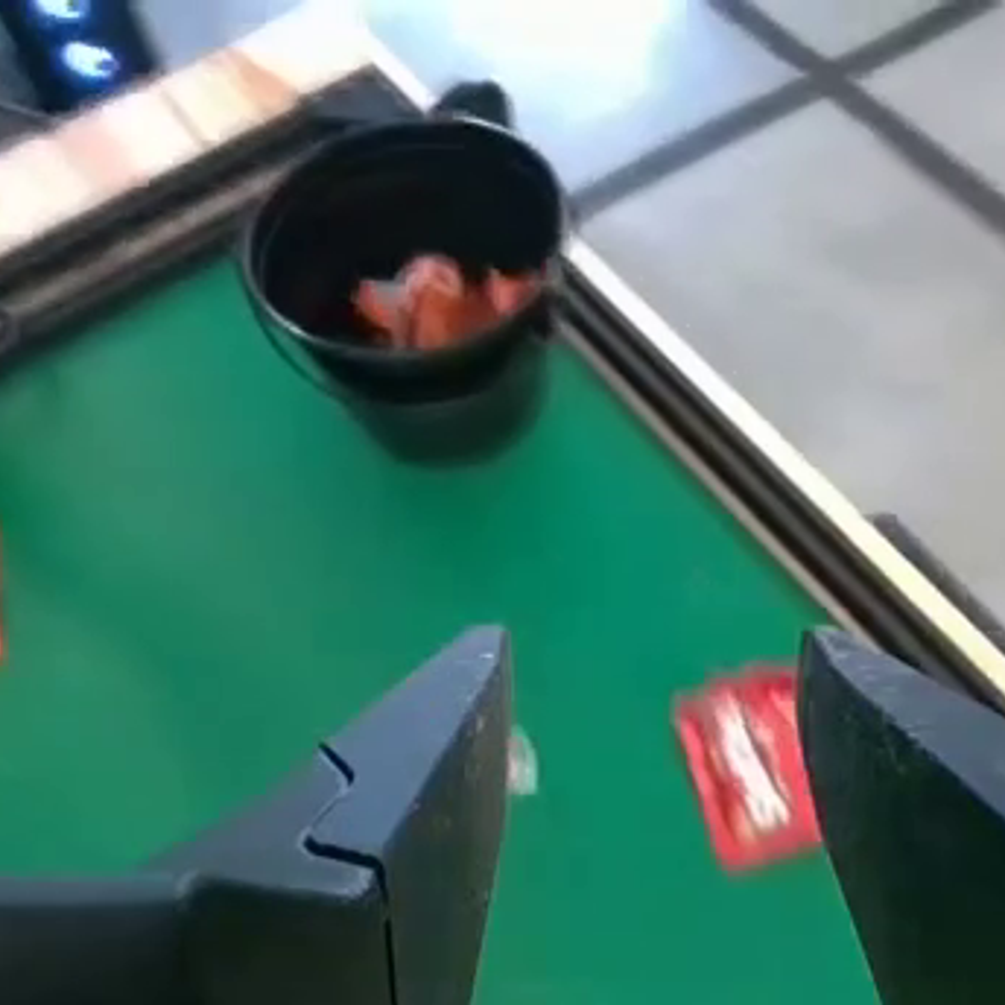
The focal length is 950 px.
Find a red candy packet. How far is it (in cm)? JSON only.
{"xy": [740, 731], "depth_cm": 41.7}
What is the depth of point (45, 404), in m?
0.53
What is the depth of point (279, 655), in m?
0.45
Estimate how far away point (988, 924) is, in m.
0.07
